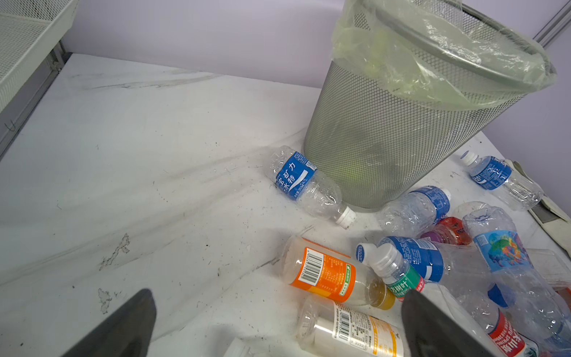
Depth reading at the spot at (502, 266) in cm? roughly 35 cm
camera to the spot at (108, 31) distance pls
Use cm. roughly 50 cm
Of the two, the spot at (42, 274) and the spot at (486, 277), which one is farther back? the spot at (486, 277)
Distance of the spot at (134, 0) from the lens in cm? roughly 47 cm
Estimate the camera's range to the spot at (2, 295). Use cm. roughly 26 cm
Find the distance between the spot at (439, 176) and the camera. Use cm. roughly 59 cm
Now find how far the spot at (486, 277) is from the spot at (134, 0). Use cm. roughly 78 cm
